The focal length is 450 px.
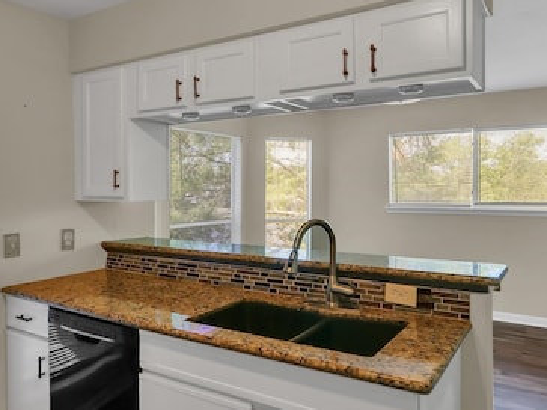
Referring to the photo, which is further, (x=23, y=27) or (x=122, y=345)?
(x=23, y=27)

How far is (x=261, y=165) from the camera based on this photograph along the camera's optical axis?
488cm

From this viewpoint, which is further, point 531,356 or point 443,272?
point 531,356

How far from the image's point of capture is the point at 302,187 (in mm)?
5409

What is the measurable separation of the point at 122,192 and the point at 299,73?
4.19ft

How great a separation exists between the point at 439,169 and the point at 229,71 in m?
3.57

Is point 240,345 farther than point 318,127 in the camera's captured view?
No

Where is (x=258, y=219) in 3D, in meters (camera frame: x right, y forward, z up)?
(-0.17, 4.88, -0.15)

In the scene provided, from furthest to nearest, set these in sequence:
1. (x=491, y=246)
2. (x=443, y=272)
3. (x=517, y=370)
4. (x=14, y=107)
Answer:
(x=491, y=246), (x=517, y=370), (x=14, y=107), (x=443, y=272)

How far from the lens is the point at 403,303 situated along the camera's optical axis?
6.23 feet

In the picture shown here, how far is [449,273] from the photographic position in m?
1.81

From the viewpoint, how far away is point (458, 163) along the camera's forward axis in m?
5.02

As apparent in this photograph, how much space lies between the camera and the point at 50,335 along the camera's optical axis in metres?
2.19

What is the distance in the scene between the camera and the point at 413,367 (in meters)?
1.36

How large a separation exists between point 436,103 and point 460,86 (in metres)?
3.40

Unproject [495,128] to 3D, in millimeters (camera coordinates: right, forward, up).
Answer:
(2312, 4794, 799)

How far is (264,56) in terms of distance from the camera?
209 centimetres

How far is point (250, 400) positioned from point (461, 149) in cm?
423

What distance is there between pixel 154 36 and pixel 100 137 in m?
0.69

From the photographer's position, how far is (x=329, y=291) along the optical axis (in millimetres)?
1936

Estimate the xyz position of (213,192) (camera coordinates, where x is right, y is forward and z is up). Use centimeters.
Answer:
(-60, 447, 13)

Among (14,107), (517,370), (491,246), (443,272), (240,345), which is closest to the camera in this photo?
(240,345)

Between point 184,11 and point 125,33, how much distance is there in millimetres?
440
